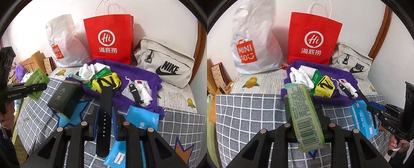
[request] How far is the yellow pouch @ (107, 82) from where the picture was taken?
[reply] About 29.8 centimetres
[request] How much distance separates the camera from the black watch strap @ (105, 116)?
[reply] About 11.5 centimetres
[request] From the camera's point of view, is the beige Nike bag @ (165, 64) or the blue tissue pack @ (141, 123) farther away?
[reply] The beige Nike bag
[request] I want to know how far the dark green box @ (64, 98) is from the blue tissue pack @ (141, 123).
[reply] About 22.0 centimetres
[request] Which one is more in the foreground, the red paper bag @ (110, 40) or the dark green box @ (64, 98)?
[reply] The dark green box
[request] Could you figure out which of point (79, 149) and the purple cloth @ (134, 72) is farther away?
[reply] The purple cloth @ (134, 72)
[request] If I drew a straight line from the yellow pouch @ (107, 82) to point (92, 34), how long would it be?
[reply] About 25.5 centimetres
